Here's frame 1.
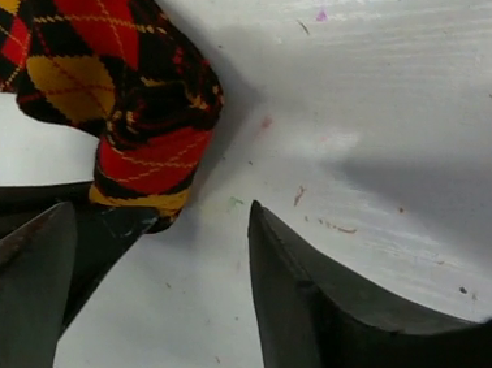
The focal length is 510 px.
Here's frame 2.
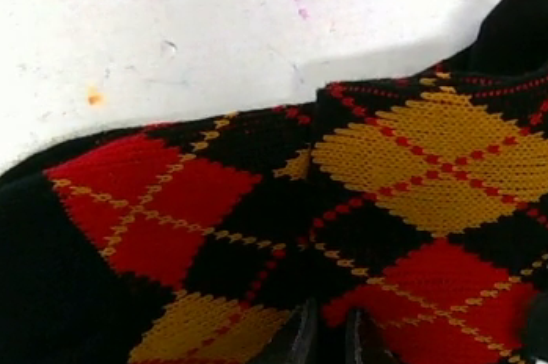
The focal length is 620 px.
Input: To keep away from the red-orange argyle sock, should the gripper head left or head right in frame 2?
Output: Left
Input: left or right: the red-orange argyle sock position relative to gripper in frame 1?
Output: Left
